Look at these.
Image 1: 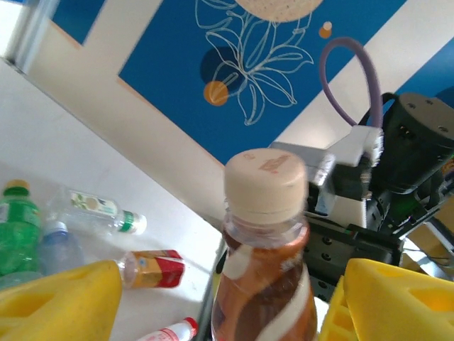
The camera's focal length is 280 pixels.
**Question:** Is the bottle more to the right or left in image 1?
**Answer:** left

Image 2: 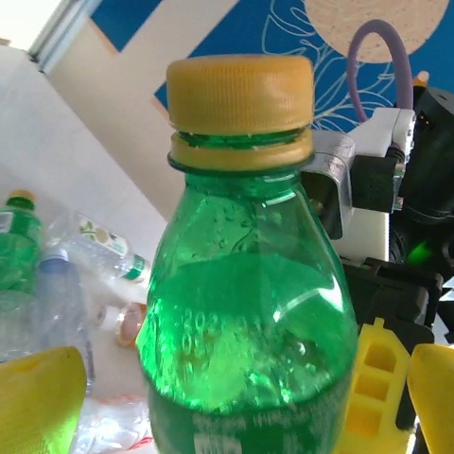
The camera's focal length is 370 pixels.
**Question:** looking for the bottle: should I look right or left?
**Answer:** left

